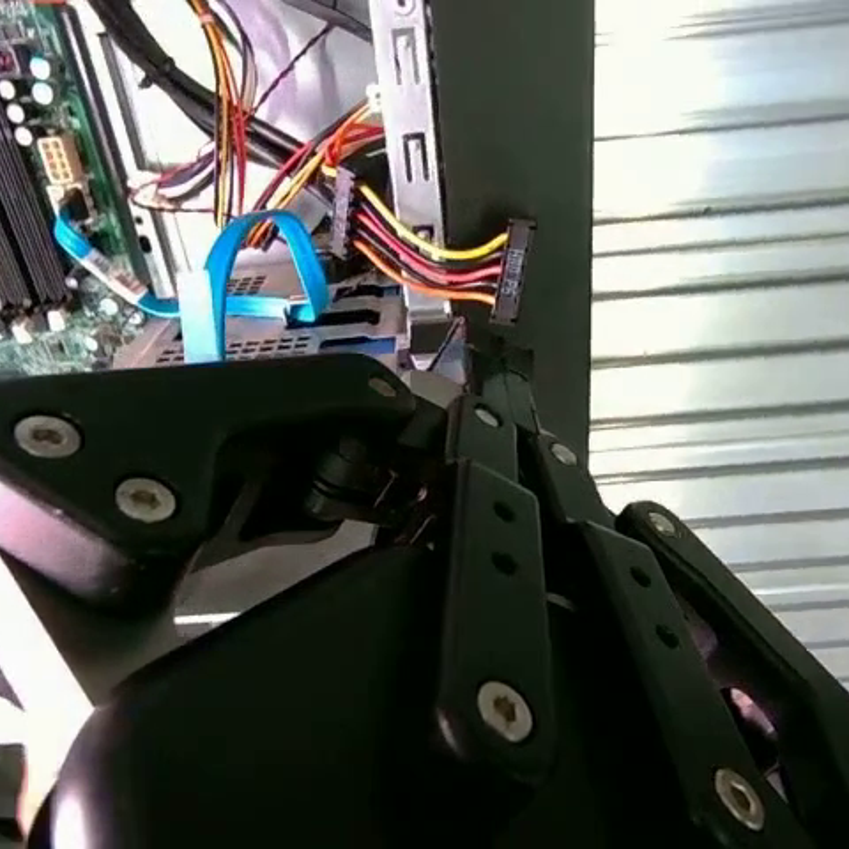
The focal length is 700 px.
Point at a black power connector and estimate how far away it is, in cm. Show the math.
Location: (513, 269)
Endpoints: (503, 324), (522, 220)
Apparent size = √((522 − 503)² + (324 − 220)²) = 106 px
Physical size ≈ 2.4 cm
Distance from the camera = focal length × physical size / apparent size = 700 × 2.4 / 106 = 15.8 cm
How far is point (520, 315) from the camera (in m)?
0.188
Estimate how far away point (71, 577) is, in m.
0.068
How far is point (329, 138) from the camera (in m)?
0.260
